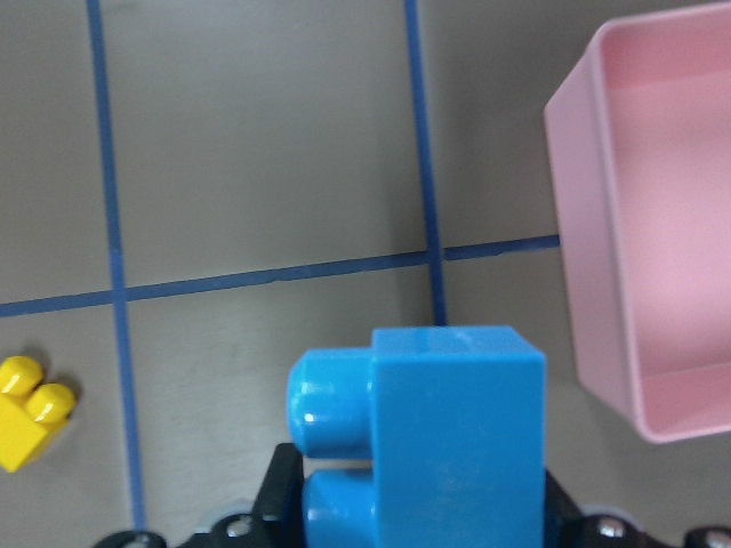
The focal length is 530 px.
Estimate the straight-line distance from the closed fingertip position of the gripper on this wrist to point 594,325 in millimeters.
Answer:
249

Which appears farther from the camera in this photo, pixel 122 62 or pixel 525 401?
pixel 122 62

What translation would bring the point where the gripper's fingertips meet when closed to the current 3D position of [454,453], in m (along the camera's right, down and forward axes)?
(0.006, -0.018, -0.043)

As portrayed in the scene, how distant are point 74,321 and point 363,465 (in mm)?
295

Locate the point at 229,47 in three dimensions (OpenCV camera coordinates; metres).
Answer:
(-0.106, -0.175, 0.404)

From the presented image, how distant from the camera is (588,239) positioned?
35.3 centimetres

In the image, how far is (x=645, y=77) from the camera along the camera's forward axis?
0.393 metres

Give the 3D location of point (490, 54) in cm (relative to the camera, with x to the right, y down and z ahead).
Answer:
(9.4, -17.2, 41.0)

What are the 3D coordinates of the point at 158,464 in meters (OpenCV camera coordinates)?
(-0.159, 0.142, 0.400)

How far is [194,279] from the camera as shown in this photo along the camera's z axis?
402mm

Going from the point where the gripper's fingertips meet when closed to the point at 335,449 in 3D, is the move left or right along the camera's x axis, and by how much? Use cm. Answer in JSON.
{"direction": "left", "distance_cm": 2.0}

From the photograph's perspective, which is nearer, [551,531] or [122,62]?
[551,531]

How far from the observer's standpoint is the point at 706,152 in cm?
40.9

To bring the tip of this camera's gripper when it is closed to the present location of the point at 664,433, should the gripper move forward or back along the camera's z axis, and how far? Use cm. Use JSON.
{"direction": "forward", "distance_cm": 14.8}

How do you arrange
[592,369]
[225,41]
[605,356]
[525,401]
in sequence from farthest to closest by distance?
[225,41] > [592,369] > [605,356] > [525,401]

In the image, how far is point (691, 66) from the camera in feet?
1.276

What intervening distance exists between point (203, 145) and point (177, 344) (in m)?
0.152

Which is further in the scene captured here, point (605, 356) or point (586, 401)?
point (586, 401)

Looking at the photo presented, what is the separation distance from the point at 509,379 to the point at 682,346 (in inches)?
14.33

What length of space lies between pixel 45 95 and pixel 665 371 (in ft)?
1.703

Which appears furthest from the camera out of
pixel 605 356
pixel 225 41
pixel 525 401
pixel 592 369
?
pixel 225 41

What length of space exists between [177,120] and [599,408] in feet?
1.286

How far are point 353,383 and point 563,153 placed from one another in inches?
12.34

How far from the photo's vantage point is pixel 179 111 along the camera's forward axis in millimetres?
402

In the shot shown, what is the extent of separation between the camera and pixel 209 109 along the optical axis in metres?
0.403

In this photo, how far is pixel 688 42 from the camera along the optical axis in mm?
344

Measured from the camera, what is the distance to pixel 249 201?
403 millimetres
